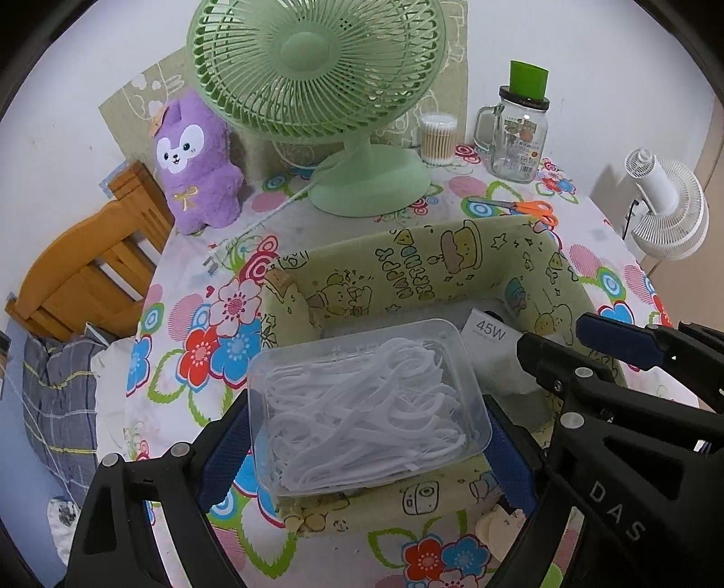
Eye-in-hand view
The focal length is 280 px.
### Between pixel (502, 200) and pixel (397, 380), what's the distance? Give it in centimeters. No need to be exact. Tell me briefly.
About 33 cm apart.

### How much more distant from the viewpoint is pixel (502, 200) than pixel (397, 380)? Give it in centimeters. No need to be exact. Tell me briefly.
21 cm.

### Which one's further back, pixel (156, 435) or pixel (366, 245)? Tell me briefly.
Pixel (156, 435) is further.

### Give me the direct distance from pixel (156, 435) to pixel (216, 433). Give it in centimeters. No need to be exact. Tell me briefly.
roughly 24 cm

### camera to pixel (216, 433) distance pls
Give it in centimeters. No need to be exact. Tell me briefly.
I'd say 8 cm.

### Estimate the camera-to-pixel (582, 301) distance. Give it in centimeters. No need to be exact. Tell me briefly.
About 13 cm.

